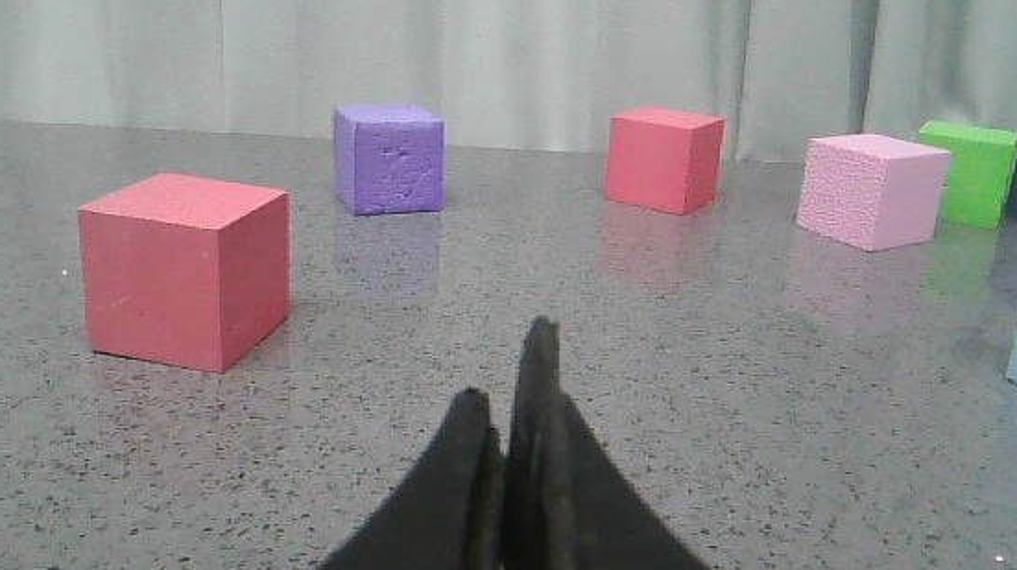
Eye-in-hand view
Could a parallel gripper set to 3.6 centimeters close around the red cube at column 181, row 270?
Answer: no
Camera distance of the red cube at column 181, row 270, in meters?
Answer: around 0.352 meters
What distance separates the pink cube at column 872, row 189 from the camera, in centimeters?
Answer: around 56.0 centimeters
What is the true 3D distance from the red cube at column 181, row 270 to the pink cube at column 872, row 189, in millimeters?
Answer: around 407 millimeters
